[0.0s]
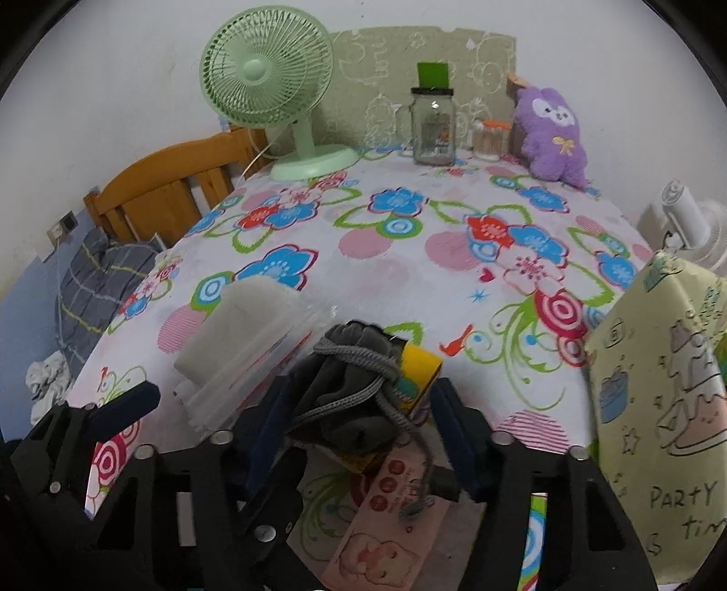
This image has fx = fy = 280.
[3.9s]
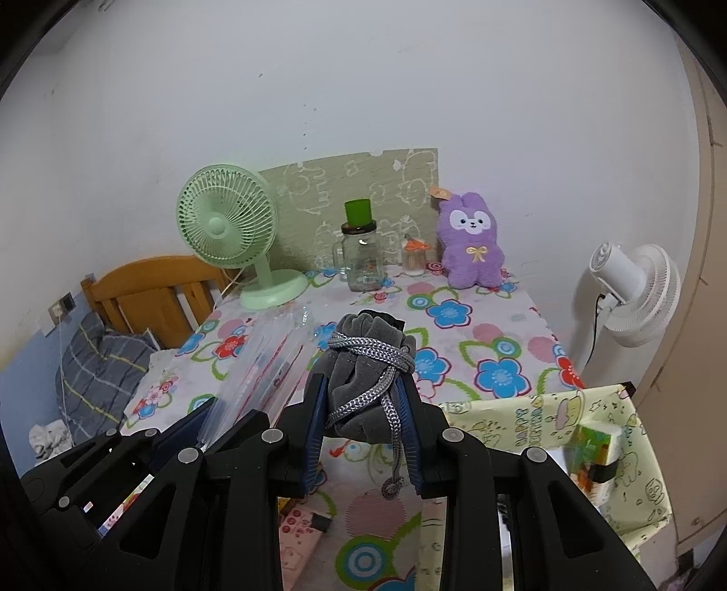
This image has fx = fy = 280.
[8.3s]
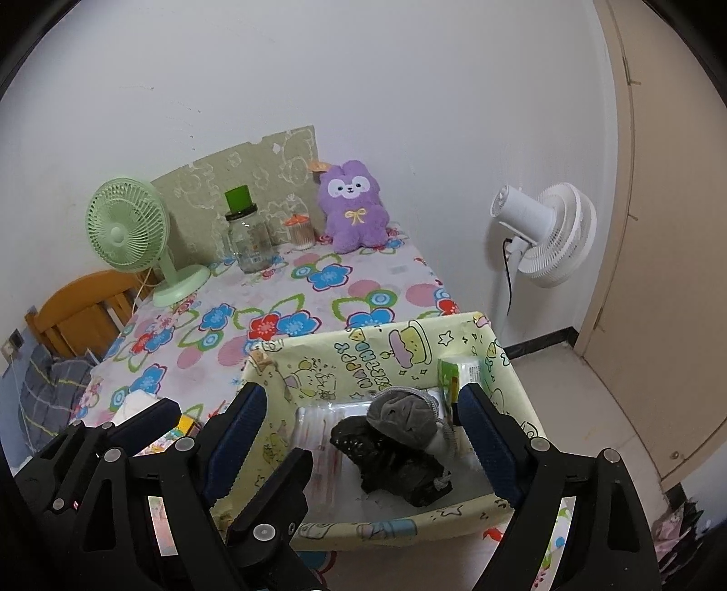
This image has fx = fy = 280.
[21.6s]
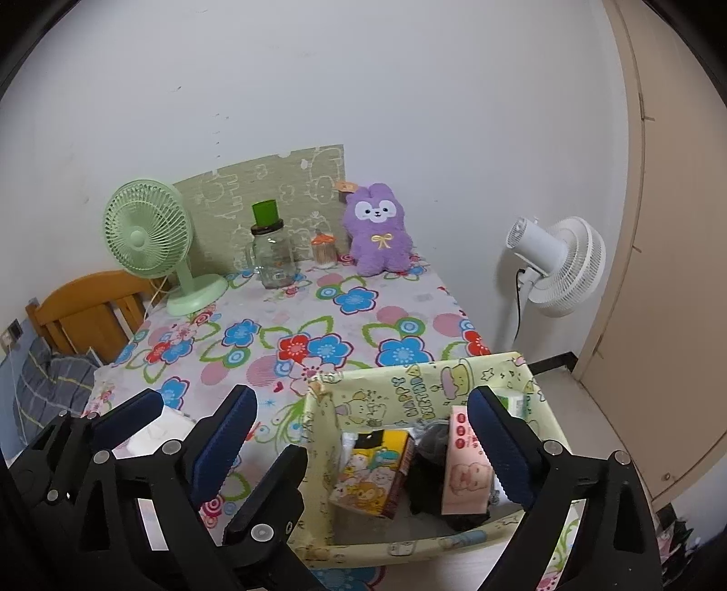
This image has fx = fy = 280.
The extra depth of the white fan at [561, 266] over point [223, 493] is 0.347 m.
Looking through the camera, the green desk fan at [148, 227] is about 0.400 m away.
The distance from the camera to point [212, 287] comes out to 0.611 m.
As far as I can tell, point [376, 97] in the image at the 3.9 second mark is 0.495 m from the camera.
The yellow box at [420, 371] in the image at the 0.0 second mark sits 0.144 m from the camera.
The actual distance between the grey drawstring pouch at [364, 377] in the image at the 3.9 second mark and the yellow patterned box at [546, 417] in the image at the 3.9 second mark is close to 0.196 m.
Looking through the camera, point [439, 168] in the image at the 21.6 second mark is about 0.633 m away.
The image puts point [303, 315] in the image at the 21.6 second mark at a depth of 0.503 m.
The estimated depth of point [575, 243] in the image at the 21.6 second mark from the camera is 0.543 m.
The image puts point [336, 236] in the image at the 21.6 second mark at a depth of 0.707 m.
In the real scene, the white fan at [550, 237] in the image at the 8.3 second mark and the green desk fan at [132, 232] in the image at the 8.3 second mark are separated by 0.925 m, point to point.
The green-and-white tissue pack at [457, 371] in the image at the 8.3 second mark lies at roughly 0.186 m from the camera.
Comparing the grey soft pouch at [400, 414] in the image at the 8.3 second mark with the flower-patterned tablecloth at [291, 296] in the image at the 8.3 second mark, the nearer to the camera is the grey soft pouch.
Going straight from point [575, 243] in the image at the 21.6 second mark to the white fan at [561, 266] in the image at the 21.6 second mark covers 0.074 m.
